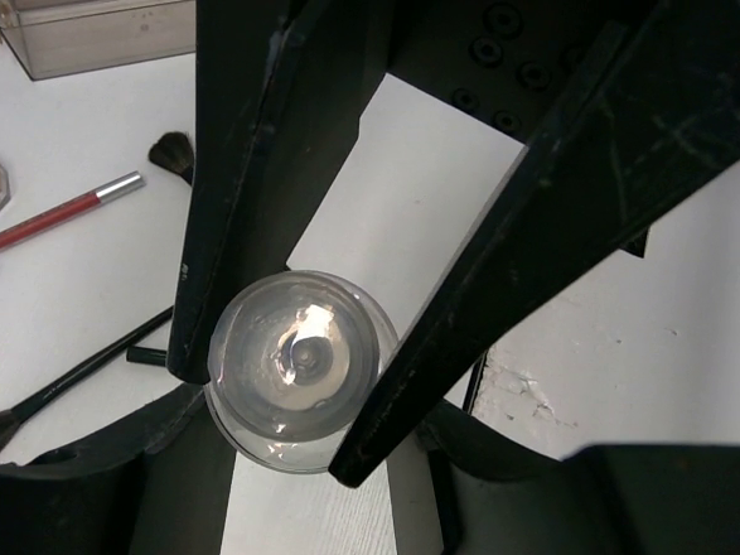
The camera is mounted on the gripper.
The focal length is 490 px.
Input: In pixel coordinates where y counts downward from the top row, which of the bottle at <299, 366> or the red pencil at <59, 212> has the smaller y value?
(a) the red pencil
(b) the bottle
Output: (a) the red pencil
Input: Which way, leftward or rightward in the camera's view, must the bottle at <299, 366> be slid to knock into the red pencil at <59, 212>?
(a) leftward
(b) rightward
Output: (a) leftward
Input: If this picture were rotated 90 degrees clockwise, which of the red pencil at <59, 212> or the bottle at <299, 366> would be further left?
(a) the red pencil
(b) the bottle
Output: (b) the bottle
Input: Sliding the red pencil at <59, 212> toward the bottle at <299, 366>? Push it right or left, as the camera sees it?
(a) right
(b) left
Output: (a) right
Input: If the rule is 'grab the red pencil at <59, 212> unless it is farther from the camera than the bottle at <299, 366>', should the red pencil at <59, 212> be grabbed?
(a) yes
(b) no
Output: (b) no
